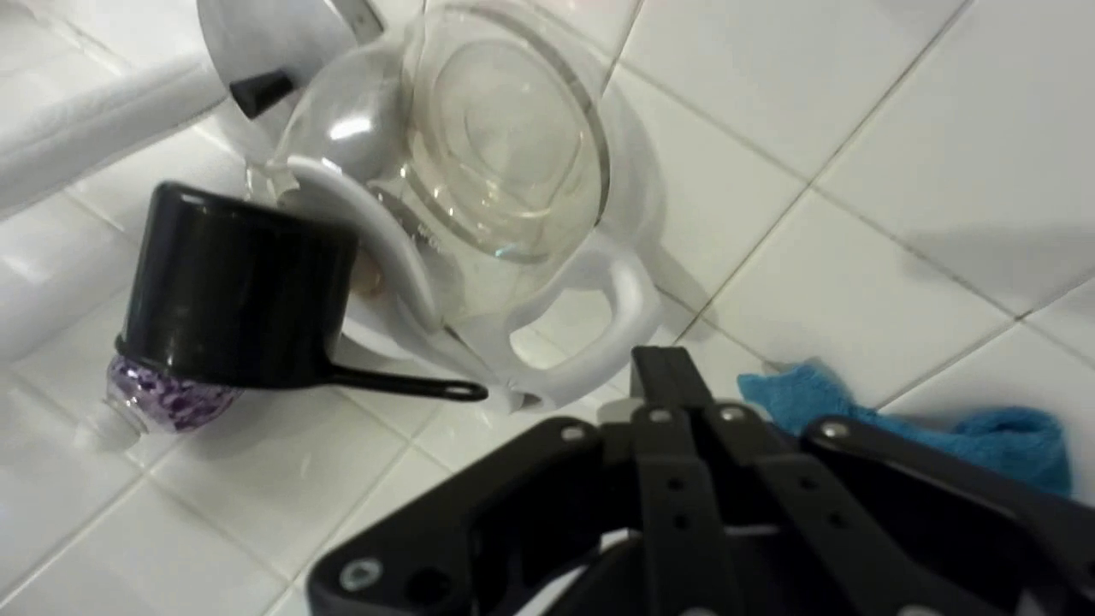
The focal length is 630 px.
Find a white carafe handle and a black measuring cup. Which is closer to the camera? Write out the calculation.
White carafe handle: at (628, 313), depth ~ 32.4 cm
Black measuring cup: at (239, 295), depth ~ 20.9 cm
Compare the depths: 20.9 < 32.4
Closer to the camera: black measuring cup
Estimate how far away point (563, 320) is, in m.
0.447
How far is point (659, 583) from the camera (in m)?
0.075
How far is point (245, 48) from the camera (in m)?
0.367
